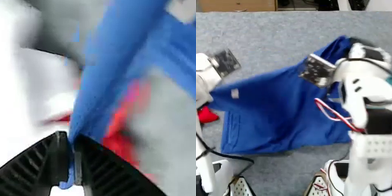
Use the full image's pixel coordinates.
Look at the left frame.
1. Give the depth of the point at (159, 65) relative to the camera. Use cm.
Its depth is about 26 centimeters.
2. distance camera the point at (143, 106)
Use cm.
Estimated at 28 centimeters.
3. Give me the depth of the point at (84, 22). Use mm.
Approximately 271 millimeters.
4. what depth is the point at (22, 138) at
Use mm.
Depth: 247 millimeters.
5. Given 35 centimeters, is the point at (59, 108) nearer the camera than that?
yes
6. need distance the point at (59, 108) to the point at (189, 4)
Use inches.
approx 5 inches
